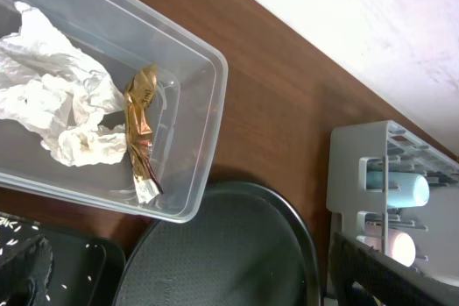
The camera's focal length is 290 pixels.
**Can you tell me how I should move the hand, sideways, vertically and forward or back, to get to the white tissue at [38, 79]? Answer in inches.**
5.6 left / 0.6 up / 7.7 forward

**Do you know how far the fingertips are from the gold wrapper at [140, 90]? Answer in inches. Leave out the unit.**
10.3

